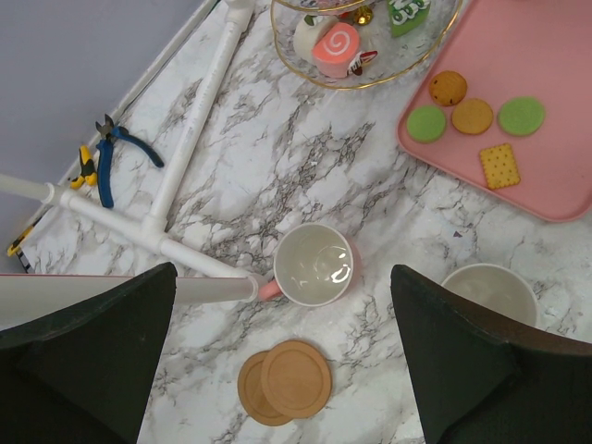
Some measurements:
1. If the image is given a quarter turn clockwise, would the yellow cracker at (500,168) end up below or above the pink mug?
below
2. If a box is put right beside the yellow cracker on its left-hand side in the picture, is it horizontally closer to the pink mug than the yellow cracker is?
yes
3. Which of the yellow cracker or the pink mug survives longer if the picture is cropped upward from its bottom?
the yellow cracker
